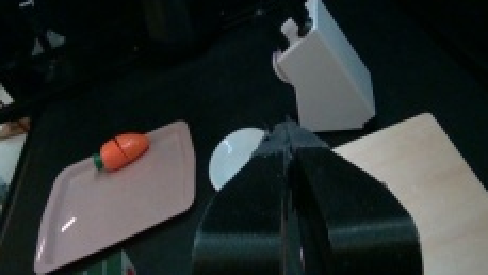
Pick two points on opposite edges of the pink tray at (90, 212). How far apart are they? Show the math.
Actual span ~ 22.6 cm
Edges: (41, 226), (192, 162)
Span in the image = sqrt((192 - 41)**2 + (226 - 162)**2) = 164 px
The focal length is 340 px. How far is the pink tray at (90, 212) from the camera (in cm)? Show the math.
Depth = focal length * actual span / span in the image = 340 * 22.6 / 164 = 46.9 cm
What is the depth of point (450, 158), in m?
0.272
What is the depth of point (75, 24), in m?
0.979
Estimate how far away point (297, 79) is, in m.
0.454
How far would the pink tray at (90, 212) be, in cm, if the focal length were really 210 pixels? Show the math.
Depth = focal length * actual span / span in the image = 210 * 22.6 / 164 = 28.9 cm
